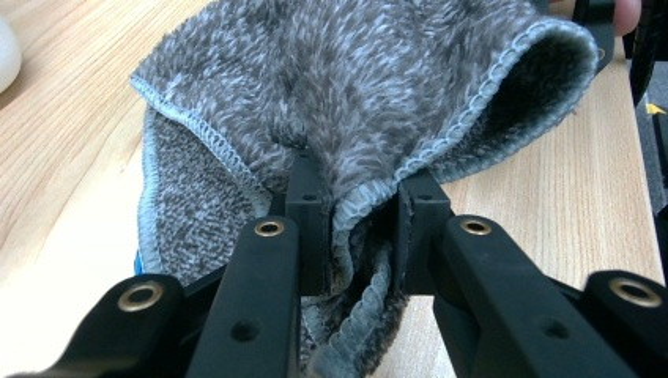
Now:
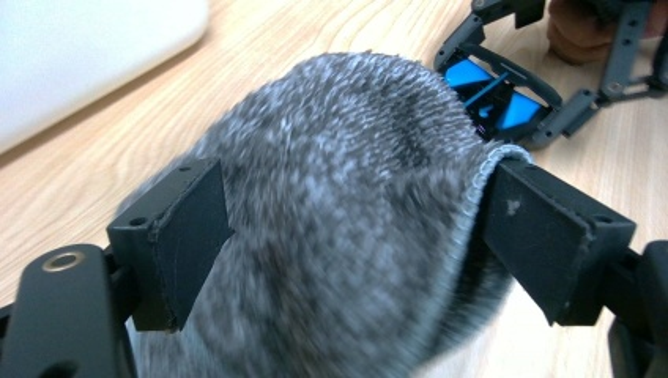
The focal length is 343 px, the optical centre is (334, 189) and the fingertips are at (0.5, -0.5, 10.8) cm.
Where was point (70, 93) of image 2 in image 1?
out of view
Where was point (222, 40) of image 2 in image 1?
[50, 79]
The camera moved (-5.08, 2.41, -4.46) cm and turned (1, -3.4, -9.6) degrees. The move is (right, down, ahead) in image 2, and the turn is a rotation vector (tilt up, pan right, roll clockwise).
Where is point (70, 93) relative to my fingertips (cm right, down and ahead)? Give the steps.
Same point in image 1: out of view, so can't triangulate
Depth by eye: about 18.4 cm
Right of the camera = (x - centre x) * depth / focal length = (70 - 334) * 18.4 / 343 = -14.2 cm
Down from the camera = (y - centre y) * depth / focal length = (93 - 189) * 18.4 / 343 = -5.1 cm
Offset = (right, down, depth) - fingertips = (-14.2, -5.1, 18.4) - (0.5, -0.5, 10.8) = (-14.7, -4.6, 7.6) cm
Between the fingers? no
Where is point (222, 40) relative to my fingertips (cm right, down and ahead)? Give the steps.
Same point in image 1: (50, 79)
Lens distortion: small
Corrected for the turn = (50, 79) rotated by (-1, 3.4, 9.6) degrees = (105, 48)
Parallax in x = 105 - 222 = -117 px
Pixels from centre = 105 - 334 = -229 px
Depth = (focal length * move right - pixels from centre * move ahead) / parallax = (343 * (-5.08) - (-229) * (-4.46)) / (-117) = (-1742.44 - 1021.34) / (-117) = -2763.78 / (-117) = 23.6 cm
Right of the camera = (x - centre x) * depth / focal length = (222 - 334) * 23.6 / 343 = -7.7 cm
Down from the camera = (y - centre y) * depth / focal length = (40 - 189) * 23.6 / 343 = -10.3 cm
Offset = (right, down, depth) - fingertips = (-7.7, -10.3, 23.6) - (0.5, -0.5, 10.8) = (-8.2, -9.8, 12.8) cm
Between the fingers? no
